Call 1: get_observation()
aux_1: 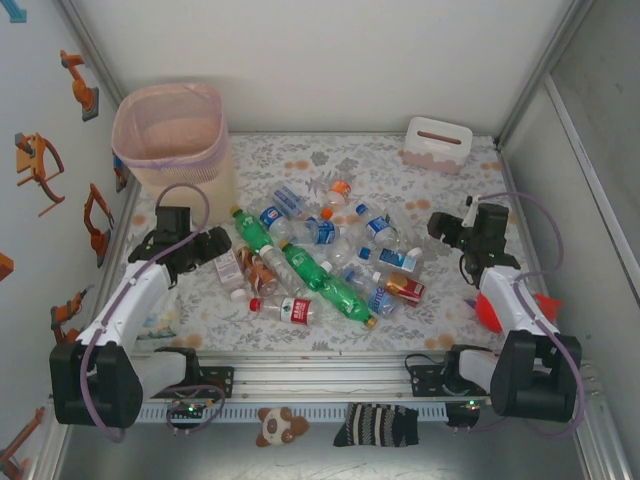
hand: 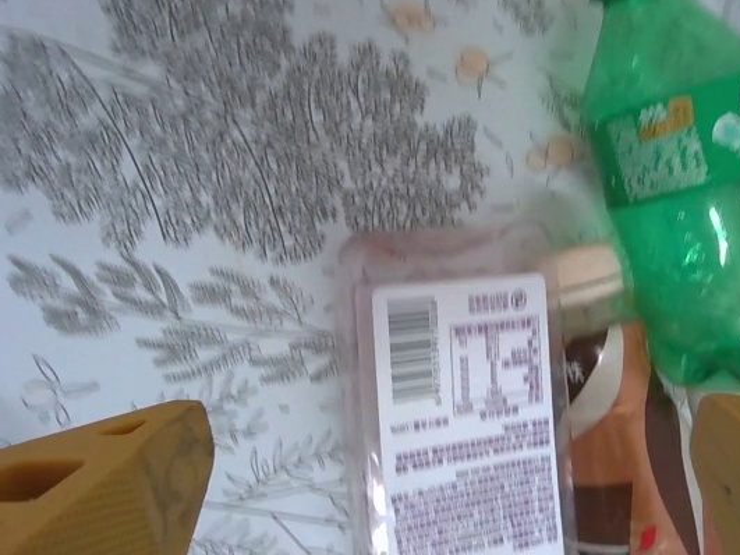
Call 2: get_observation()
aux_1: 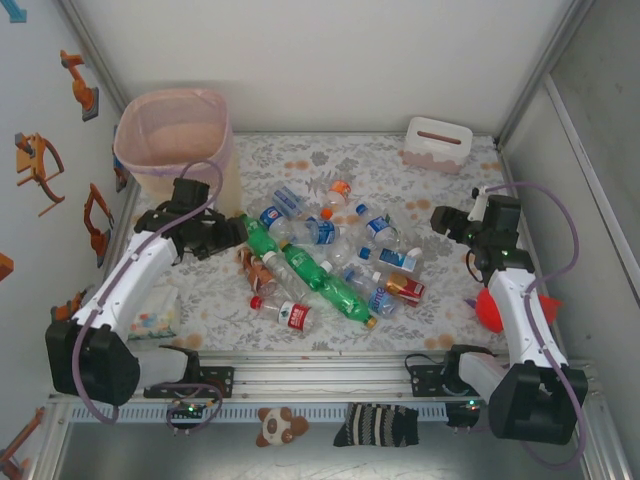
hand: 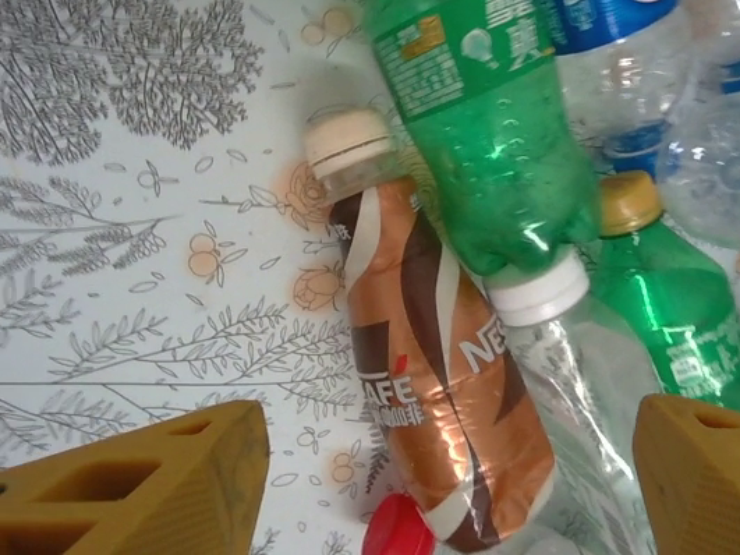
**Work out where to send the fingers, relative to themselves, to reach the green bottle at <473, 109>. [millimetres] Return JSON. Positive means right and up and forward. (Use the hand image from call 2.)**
{"right_mm": 8, "up_mm": 27, "forward_mm": 110}

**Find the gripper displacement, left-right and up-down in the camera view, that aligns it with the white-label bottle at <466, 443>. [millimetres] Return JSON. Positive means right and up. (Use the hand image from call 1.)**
{"right_mm": 5, "up_mm": -53}

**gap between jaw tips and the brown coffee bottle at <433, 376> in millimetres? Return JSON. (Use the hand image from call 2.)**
{"answer_mm": 96}

